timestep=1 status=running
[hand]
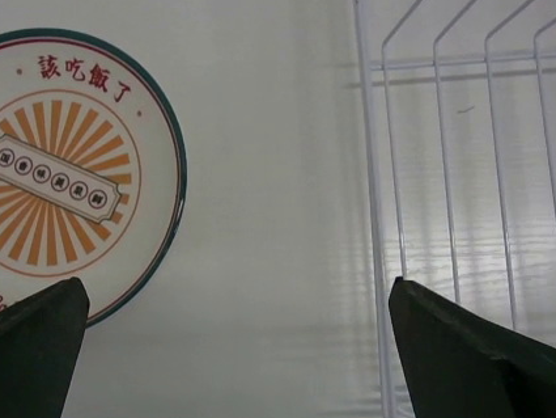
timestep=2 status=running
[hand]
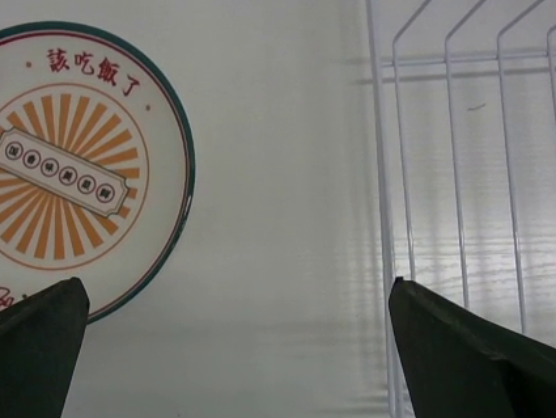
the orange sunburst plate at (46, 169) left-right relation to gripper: left
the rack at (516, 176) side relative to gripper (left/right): right
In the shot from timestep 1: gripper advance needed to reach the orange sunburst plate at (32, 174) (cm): 16.3
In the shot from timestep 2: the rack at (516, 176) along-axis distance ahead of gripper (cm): 14.5
